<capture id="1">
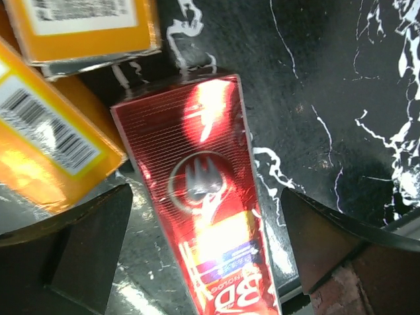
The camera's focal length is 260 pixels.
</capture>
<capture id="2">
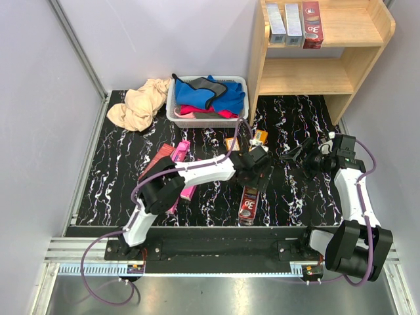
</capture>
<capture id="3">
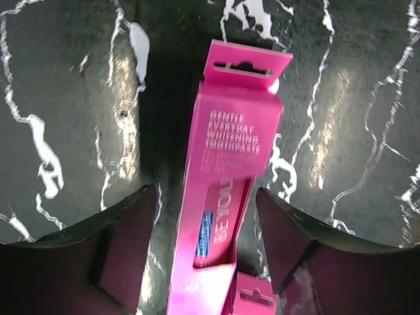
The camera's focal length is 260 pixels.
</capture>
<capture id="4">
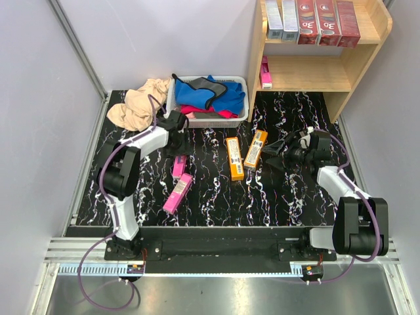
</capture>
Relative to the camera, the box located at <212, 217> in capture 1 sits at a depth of 140 millimeters.
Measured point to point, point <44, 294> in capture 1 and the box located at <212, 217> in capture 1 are 84 millimeters apart.
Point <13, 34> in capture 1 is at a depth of 95 millimeters.
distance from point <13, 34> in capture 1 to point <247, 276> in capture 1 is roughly 172 millimeters
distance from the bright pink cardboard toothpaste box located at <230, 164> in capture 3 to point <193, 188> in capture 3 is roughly 21 millimeters
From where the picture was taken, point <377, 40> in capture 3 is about 130 millimeters away.
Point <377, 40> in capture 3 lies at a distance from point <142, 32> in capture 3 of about 118 millimeters.
